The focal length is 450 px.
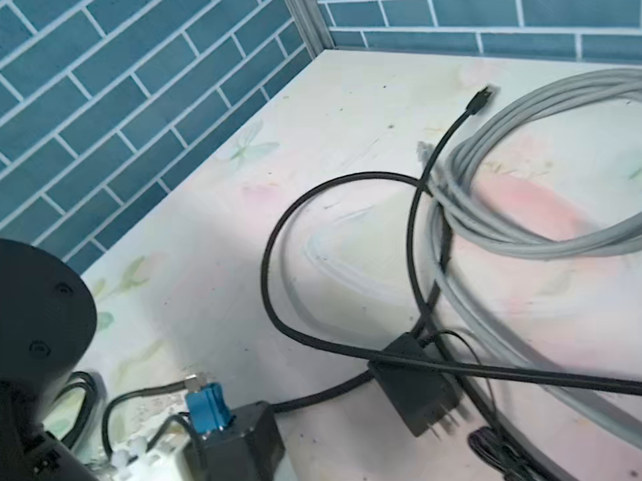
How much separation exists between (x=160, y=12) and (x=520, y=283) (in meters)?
0.582

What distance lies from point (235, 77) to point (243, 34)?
58 mm

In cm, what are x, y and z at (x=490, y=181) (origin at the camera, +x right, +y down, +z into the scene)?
(14.6, -4.5, 37.8)

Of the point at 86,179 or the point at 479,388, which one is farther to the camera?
the point at 86,179

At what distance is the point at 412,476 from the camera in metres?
0.248

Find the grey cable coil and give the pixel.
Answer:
[601,170]

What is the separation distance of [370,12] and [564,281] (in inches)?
19.82

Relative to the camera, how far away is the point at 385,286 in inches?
13.93

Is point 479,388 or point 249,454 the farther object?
point 479,388

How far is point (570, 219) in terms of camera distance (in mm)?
315

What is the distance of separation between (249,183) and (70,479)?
16.41 inches

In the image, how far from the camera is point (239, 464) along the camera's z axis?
0.160 m

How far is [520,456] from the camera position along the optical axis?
222 mm

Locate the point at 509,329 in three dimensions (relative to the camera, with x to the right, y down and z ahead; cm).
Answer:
(12.4, 5.5, 28.1)

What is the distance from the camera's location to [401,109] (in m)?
0.514

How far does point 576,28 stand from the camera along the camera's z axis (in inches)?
17.83

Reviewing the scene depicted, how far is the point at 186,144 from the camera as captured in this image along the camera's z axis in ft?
2.350

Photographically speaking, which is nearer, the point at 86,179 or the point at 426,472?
the point at 426,472
